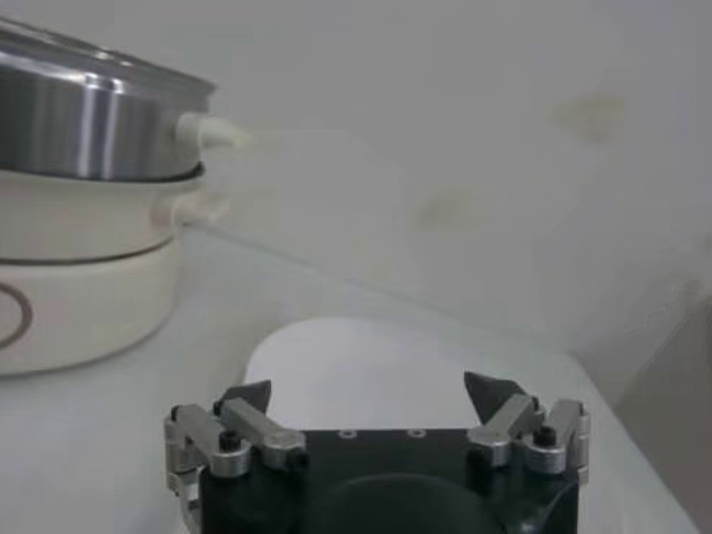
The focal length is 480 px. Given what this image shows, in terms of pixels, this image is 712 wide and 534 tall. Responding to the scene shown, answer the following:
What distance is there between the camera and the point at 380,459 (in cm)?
14.9

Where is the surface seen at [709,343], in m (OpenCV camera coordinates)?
(0.517, 0.111, 0.698)

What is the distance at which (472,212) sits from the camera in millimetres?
687

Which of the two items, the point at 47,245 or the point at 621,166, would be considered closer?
the point at 47,245

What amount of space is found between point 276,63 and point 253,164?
14.6 cm

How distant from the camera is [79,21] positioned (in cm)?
68.9

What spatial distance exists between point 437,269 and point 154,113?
1.576 ft

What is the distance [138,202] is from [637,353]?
2.338ft

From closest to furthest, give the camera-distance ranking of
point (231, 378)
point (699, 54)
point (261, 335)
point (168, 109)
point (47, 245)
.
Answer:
point (47, 245) → point (168, 109) → point (231, 378) → point (261, 335) → point (699, 54)

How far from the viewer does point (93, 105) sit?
286mm

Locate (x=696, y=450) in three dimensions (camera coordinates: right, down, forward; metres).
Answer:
(0.535, 0.288, 0.746)

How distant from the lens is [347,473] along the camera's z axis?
0.465 feet

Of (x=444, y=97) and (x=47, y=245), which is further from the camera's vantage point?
(x=444, y=97)

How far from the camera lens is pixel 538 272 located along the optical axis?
69.9cm

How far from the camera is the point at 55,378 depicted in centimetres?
34.2

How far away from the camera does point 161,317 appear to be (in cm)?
41.9

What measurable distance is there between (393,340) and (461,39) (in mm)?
405

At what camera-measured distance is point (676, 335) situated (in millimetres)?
702

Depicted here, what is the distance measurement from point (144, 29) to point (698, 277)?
34.08 inches

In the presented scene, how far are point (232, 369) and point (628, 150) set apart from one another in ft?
1.895

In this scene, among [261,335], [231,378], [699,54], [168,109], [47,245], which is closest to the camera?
[47,245]

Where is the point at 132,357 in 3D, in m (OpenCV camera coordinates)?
(-0.187, 0.076, 0.393)

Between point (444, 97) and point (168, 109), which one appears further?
point (444, 97)
